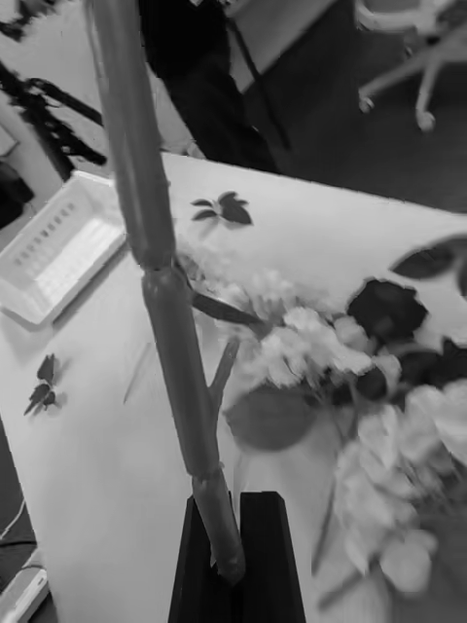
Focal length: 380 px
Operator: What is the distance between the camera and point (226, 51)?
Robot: 121 centimetres
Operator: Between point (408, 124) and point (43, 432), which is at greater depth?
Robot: point (408, 124)
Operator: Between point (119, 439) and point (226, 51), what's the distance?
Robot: 121 centimetres
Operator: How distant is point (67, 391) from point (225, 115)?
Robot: 102 centimetres
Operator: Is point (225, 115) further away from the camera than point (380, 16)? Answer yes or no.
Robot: no
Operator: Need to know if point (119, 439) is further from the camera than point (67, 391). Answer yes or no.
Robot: no
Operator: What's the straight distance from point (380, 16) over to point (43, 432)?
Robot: 192 centimetres
